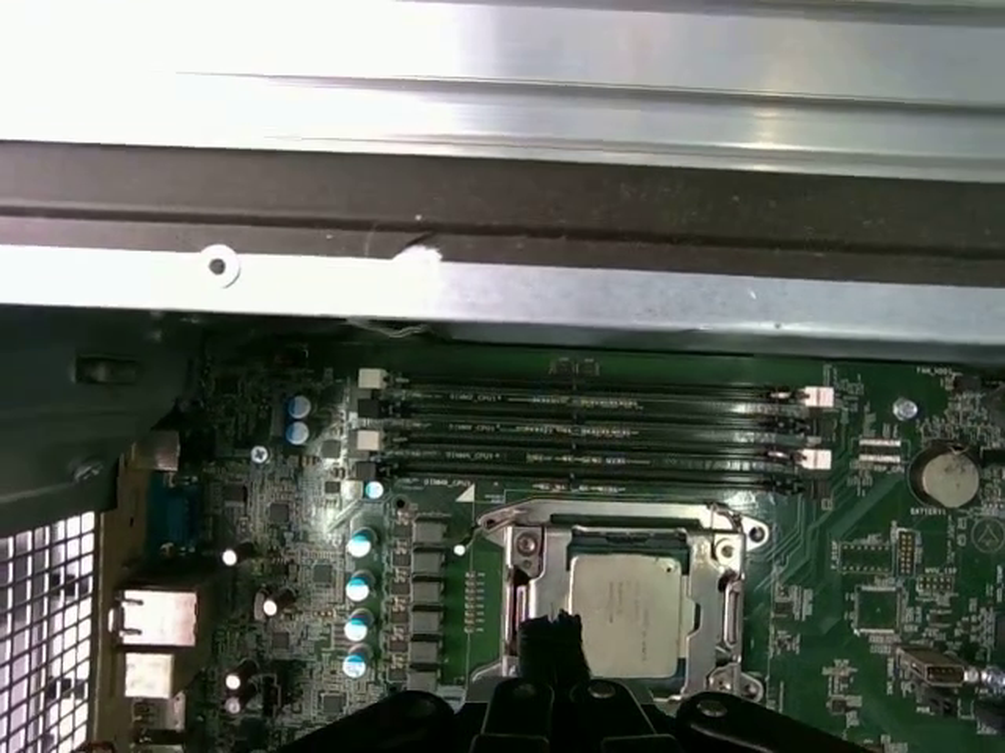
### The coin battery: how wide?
Approximately 0.8 inches.

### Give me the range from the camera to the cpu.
8.3 inches from the camera.

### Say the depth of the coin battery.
It's roughly 8.5 inches from the lens.

